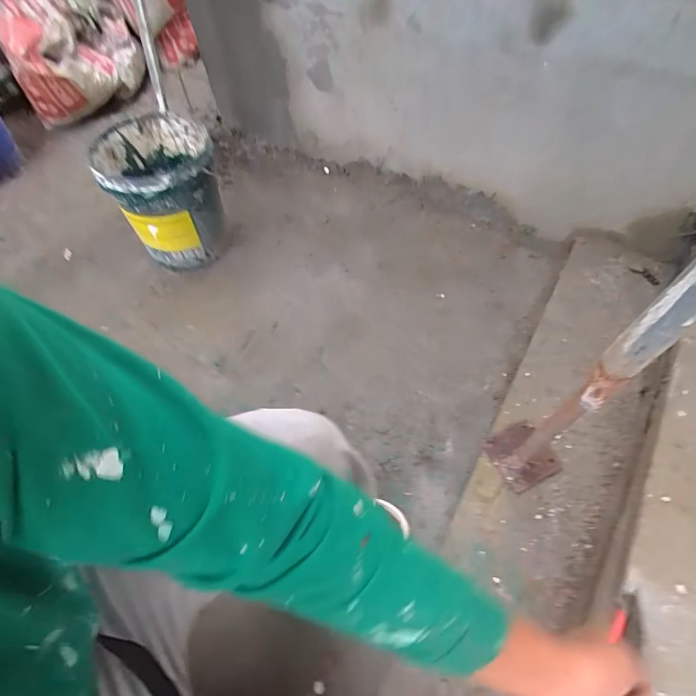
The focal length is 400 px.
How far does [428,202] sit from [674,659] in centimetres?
127.1

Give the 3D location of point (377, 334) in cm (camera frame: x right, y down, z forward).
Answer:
(7.9, -3.5, 107.7)

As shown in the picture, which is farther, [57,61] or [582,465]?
[57,61]

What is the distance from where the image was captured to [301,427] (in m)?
0.360

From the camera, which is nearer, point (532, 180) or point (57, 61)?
point (532, 180)

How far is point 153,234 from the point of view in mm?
1071

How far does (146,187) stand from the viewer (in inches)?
37.69

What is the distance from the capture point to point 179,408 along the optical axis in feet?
0.794

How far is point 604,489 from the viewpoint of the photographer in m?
0.758

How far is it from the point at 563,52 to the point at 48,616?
1.268 meters

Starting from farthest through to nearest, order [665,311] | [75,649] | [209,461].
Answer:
[665,311], [75,649], [209,461]

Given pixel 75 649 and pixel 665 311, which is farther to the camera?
pixel 665 311

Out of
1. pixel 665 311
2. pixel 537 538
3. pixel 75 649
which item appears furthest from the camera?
pixel 537 538

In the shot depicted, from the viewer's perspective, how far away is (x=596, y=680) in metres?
0.323

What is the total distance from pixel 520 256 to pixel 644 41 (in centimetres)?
50.4

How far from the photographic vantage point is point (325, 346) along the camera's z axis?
3.467 ft

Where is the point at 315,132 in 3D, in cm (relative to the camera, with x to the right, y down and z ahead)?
(-11.2, -73.0, 138.2)

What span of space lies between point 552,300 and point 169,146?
3.710 ft

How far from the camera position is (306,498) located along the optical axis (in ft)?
0.911

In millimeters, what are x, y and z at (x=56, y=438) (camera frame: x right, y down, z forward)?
(-132, 42, 179)

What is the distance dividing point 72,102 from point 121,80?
201 millimetres

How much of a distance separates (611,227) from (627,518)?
0.825m

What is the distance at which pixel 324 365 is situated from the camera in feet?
3.427
